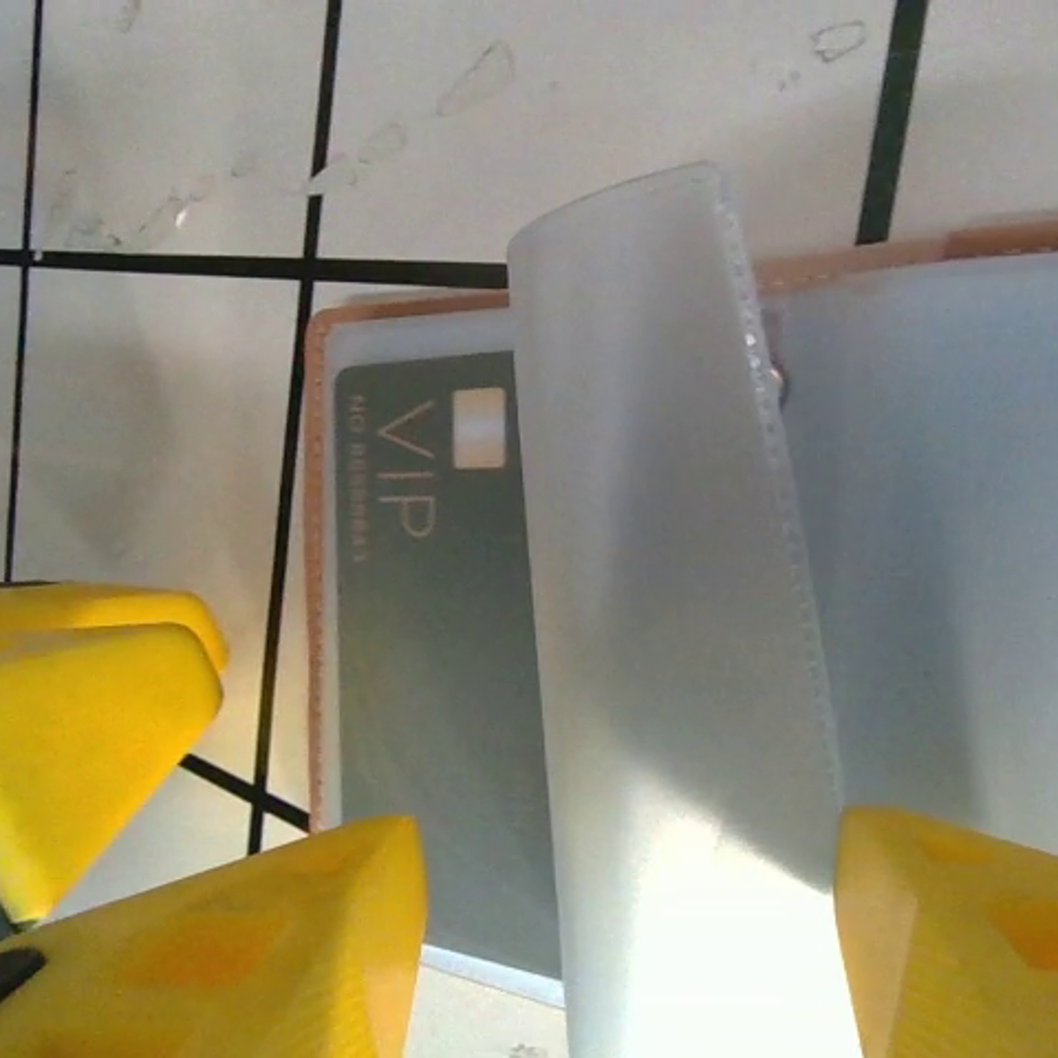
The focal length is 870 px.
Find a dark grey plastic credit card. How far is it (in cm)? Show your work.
Location: (437, 651)
Edges: (410, 362), (456, 951)
Apparent span = √((456 − 410)² + (951 − 362)²) = 591 px
Real span ≈ 8.6 cm
Depth = focal length × real span / apparent span = 870 × 8.6 / 591 = 12.7 cm
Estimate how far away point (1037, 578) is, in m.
0.089
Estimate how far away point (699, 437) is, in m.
0.094
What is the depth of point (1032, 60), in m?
0.095
